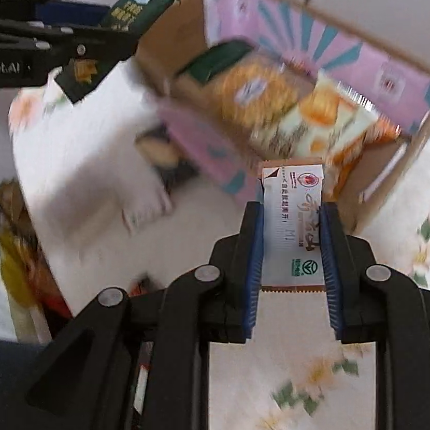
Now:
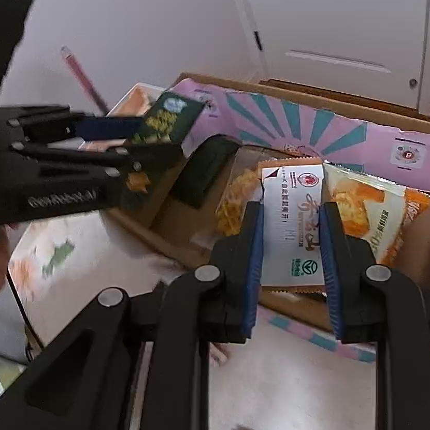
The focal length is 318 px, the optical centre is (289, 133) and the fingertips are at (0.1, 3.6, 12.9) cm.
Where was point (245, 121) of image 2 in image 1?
[267, 28]
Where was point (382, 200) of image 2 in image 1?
[354, 110]
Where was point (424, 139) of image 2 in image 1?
[405, 71]
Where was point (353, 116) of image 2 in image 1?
[351, 35]
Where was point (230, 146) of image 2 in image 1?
[247, 48]
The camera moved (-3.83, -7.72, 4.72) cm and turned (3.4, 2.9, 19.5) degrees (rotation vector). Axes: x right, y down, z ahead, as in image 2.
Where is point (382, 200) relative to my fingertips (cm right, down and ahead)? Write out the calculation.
Same point in image 1: (354, 110)
Lens distortion: small
With the camera's turn undone = (354, 110) rotated by (-3.4, -2.9, -19.5) degrees = (329, 111)
Parallax in y = 111 − 200 = -89 px
Pixels from centre = 111 − 133 = -22 px
Depth = (focal length × move down − pixels from centre × move ahead) / parallax = (318 × (-7.72) − (-22) × 4.72) / (-89) = (-2454.96 − (-103.84)) / (-89) = -2351.12 / (-89) = 26.4 cm
Right of the camera ≈ 8.1 cm
Down from the camera ≈ 5.9 cm
Offset = (right, down, depth) − fingertips = (8.1, 5.9, 26.4) − (0.1, 3.6, 12.9) = (8.0, 2.3, 13.5) cm
Would the fingertips close on that exact spot? no
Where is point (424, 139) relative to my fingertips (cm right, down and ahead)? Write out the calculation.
Same point in image 1: (405, 71)
Lens distortion: too large to triangulate
Depth ≈ 24.2 cm
Right of the camera ≈ 10.9 cm
Down from the camera ≈ 0.5 cm
Offset = (right, down, depth) − fingertips = (10.9, 0.5, 24.2) − (0.1, 3.6, 12.9) = (10.8, -3.1, 11.3) cm
Would the fingertips close on that exact spot? no
